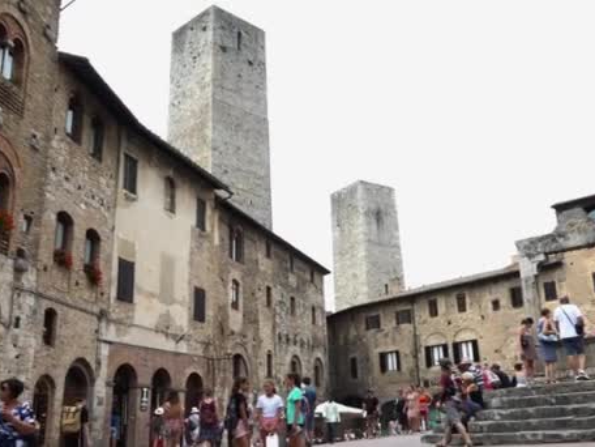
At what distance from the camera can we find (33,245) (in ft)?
50.3

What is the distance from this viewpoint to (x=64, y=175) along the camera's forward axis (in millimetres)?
16914

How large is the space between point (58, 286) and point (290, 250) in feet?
55.7

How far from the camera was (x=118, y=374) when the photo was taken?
61.8 ft

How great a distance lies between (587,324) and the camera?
102 feet

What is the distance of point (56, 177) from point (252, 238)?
502 inches

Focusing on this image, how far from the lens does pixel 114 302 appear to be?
1861 centimetres

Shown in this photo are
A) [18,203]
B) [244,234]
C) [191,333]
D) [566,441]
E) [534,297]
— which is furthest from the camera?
[244,234]

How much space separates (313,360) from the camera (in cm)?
3360

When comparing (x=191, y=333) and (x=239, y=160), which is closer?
(x=191, y=333)

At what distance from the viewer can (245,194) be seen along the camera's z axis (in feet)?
121

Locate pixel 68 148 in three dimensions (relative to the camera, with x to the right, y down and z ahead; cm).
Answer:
(-587, -193, 1721)

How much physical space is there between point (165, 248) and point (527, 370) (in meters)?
12.1

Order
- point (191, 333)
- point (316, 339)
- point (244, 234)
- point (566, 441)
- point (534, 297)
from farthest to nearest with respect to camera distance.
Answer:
point (316, 339) > point (244, 234) > point (191, 333) > point (534, 297) > point (566, 441)

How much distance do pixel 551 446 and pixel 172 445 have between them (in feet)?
21.3

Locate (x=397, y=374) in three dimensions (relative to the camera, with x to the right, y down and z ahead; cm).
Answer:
(570, 861, 3710)

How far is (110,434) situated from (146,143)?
8.93 meters

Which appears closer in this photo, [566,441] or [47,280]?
[566,441]

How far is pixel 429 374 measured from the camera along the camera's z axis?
117ft

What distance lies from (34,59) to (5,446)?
11.7m

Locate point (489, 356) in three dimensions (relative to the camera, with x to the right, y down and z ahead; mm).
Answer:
(10073, 6938, 33737)

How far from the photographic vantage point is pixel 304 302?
33350 millimetres
